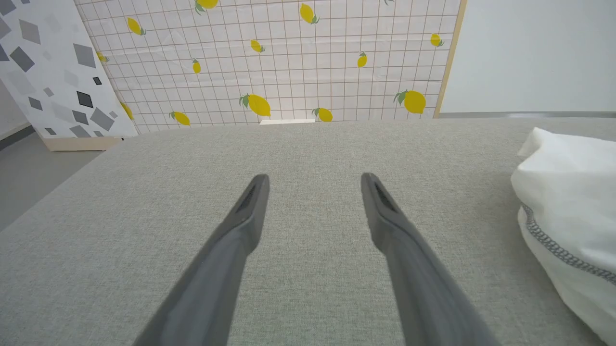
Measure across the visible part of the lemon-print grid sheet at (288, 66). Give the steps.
Physical size ≈ 125.1 cm
Endpoints: (104, 66), (445, 66)
Size in pixels = 445 - 104 = 341 px
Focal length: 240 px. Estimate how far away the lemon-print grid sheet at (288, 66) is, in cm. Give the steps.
Distance from the camera = focal length · physical size / size in pixels = 240 · 125.1 / 341 = 88.0 cm
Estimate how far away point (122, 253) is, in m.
0.208
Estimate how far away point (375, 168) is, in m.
0.281
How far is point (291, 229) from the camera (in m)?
0.216
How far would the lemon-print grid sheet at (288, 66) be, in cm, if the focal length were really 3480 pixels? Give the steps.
Distance from the camera = focal length · physical size / size in pixels = 3480 · 125.1 / 341 = 1276.7 cm
